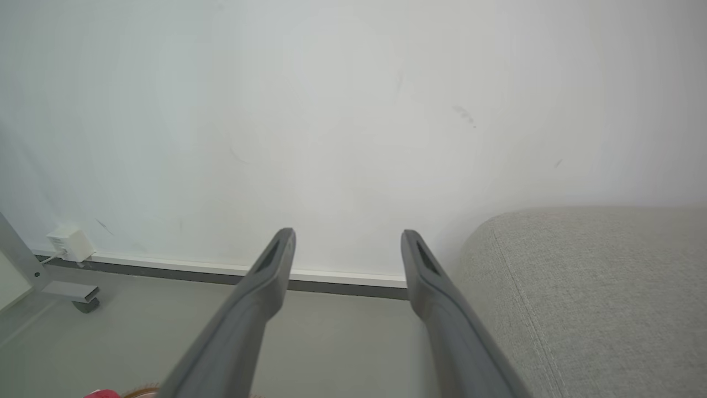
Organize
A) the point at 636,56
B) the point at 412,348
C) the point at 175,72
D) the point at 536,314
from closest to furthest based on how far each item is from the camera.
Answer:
the point at 536,314 → the point at 636,56 → the point at 175,72 → the point at 412,348

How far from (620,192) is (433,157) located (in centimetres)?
32.4

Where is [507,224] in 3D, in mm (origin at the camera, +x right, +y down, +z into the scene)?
(200, 5, 341)

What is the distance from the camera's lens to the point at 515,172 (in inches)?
17.97

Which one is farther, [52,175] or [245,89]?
[52,175]

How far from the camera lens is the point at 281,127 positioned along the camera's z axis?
1.607 ft

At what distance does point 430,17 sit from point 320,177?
12.16 inches

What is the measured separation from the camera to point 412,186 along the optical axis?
505mm

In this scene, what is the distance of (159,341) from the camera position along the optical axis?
2.005 ft

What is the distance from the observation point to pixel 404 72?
16.10 inches

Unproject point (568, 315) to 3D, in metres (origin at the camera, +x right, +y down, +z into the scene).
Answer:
(0.178, 0.079, 0.213)

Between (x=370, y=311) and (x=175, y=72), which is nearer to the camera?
(x=175, y=72)

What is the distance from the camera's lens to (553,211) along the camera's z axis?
333 mm

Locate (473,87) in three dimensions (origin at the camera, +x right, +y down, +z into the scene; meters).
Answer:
(0.185, -0.201, 0.403)

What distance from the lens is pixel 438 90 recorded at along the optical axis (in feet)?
1.356

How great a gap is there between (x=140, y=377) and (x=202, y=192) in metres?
0.408

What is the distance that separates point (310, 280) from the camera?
672mm

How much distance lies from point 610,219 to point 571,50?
24.4 cm

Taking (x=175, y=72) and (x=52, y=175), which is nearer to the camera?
(x=175, y=72)

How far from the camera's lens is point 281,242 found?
0.096 metres

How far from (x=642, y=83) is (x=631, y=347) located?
40.2 centimetres

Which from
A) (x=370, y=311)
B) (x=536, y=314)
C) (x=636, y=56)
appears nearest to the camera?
(x=536, y=314)

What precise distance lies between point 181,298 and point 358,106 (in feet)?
2.225
